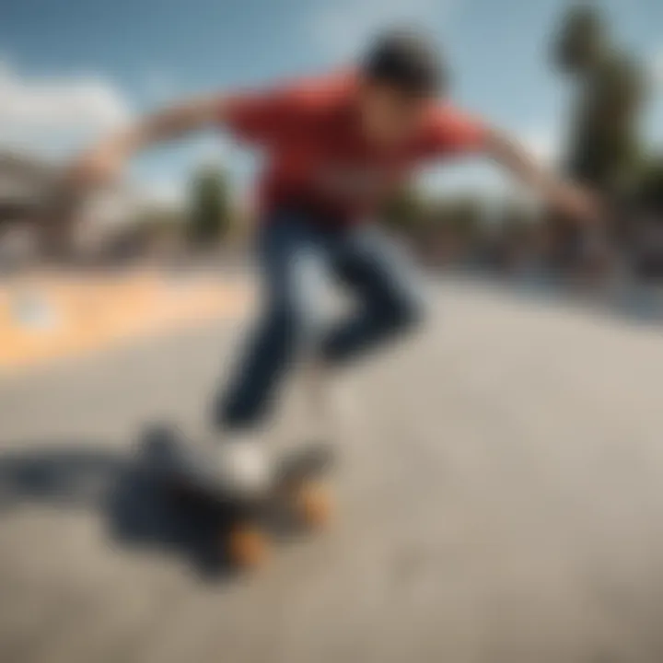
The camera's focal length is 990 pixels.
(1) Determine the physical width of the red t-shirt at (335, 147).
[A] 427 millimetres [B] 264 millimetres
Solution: A
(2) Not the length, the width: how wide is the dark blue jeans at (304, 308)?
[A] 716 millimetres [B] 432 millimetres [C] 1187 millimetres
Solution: B
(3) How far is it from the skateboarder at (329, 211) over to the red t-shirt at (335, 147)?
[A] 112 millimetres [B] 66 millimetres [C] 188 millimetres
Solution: C
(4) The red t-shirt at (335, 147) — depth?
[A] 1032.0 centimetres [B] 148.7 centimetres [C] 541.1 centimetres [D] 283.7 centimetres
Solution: D
